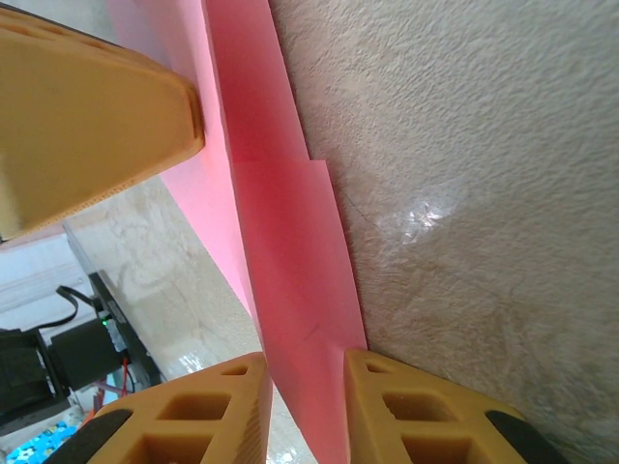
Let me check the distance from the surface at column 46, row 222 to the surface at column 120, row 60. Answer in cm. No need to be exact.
3 centimetres.
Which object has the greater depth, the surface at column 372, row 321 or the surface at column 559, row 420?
The surface at column 372, row 321.
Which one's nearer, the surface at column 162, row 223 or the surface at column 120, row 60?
The surface at column 120, row 60.
